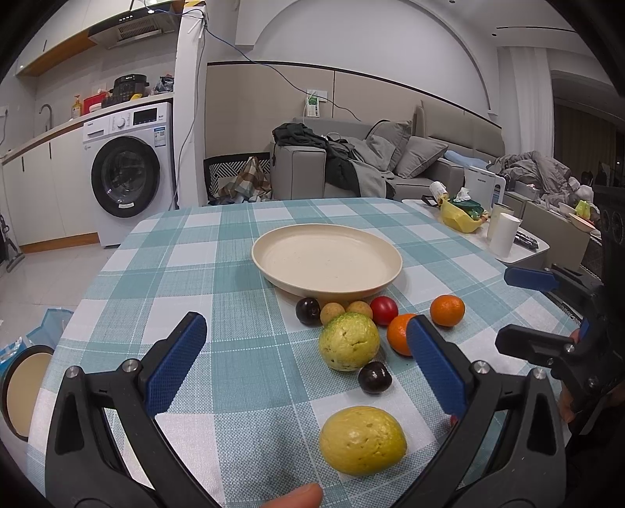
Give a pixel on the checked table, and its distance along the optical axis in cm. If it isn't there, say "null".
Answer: (x=195, y=273), 36.2 centimeters
